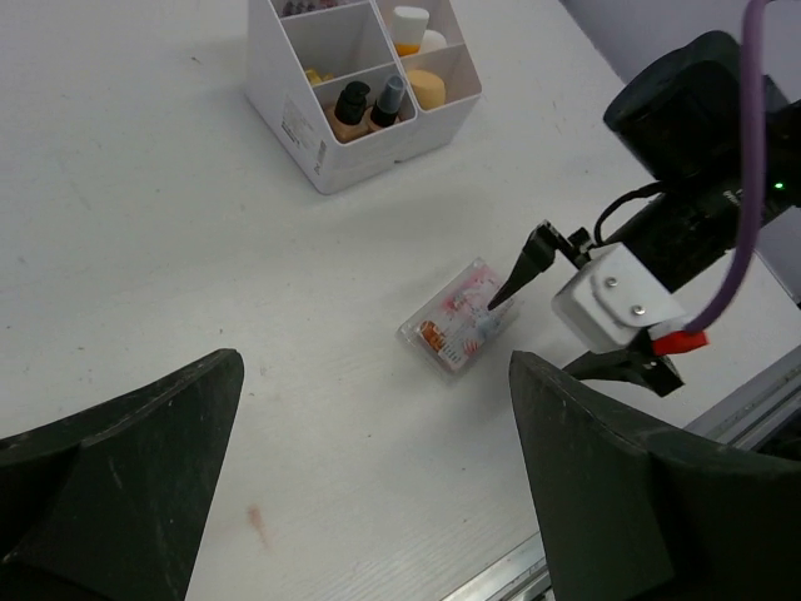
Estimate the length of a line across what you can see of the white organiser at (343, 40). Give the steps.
Actual size ≈ 22.3 cm
Edges: (249, 97), (478, 97)
Size in pixels = 478 − 249 = 229 px
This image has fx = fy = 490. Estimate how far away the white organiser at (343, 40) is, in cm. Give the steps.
Distance = focal length × actual size / size in pixels = 490 × 22.3 / 229 = 47.7 cm
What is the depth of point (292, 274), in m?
0.417
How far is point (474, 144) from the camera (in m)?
0.560
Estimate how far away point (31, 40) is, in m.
0.433
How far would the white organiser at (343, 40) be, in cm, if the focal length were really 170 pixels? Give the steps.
Distance = focal length × actual size / size in pixels = 170 × 22.3 / 229 = 16.6 cm
